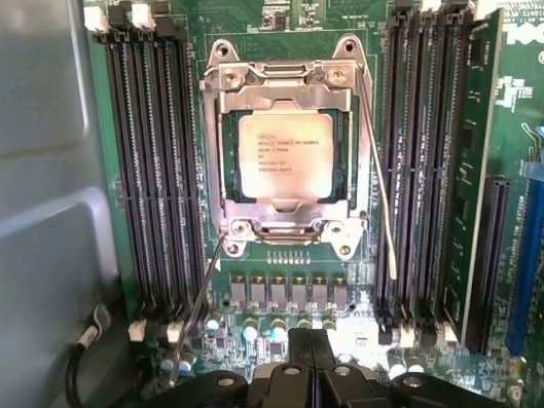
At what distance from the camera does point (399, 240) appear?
19.4cm, roughly.
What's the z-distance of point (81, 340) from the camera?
Maybe 18.9cm.
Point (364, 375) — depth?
Estimated at 10.4cm.
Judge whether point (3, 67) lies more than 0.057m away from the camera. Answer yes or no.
Yes
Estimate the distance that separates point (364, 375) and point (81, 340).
Estimated: 14.4cm.
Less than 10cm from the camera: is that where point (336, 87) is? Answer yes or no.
No
